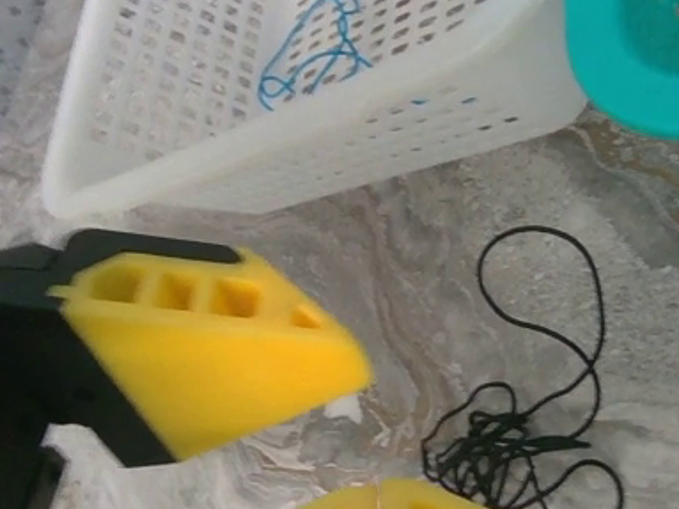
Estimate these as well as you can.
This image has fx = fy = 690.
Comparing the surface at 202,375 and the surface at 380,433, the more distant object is the surface at 380,433.
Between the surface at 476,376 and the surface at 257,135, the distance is 124 mm.
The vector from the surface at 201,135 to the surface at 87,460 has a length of 206 mm.
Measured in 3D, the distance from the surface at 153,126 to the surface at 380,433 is 193 mm.
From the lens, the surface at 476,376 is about 265 mm away.
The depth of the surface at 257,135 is 220 mm.
